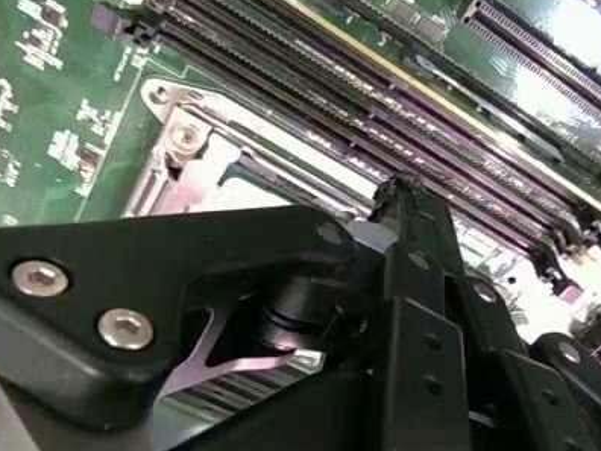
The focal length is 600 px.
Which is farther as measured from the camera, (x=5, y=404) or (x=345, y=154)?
(x=345, y=154)

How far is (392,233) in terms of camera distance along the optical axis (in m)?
0.134

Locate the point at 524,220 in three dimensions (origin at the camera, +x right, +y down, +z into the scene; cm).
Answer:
(7.0, -0.2, 18.2)

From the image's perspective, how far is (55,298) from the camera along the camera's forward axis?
0.076m

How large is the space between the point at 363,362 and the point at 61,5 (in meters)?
0.132

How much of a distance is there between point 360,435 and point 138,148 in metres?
0.135

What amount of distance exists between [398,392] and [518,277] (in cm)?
13.6

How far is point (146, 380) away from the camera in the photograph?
0.072 meters

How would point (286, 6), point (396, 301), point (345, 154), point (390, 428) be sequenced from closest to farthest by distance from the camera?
point (390, 428) → point (396, 301) → point (286, 6) → point (345, 154)

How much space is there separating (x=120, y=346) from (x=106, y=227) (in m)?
0.024

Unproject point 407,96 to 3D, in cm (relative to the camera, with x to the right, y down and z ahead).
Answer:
(3.0, -3.6, 16.7)

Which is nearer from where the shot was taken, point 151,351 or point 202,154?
point 151,351

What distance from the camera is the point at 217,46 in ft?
0.556

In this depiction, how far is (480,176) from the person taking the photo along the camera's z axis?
0.176m

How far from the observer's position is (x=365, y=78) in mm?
166

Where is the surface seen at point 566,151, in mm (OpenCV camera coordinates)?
(77, -22, 167)

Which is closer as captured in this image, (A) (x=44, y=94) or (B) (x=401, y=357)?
(B) (x=401, y=357)

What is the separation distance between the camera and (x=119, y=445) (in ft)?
0.243

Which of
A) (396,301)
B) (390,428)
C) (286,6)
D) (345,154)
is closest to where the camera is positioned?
(390,428)

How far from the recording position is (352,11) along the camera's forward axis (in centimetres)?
15.5

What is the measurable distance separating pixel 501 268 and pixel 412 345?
12.1 cm

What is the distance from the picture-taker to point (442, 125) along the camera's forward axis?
0.169 metres

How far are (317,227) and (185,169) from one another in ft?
0.258
